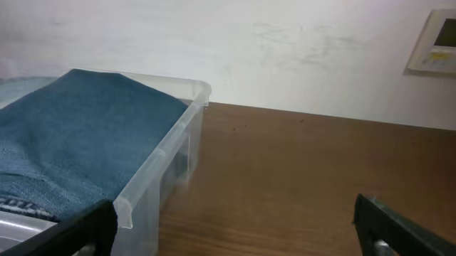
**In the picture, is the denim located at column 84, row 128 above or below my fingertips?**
In the picture, the denim located at column 84, row 128 is above the fingertips.

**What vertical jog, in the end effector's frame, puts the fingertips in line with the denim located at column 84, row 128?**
Move 1.6 in down.

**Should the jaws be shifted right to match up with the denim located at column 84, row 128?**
no

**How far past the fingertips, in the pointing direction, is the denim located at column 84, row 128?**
The denim located at column 84, row 128 is 6.7 in ahead.

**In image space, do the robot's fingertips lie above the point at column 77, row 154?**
No.

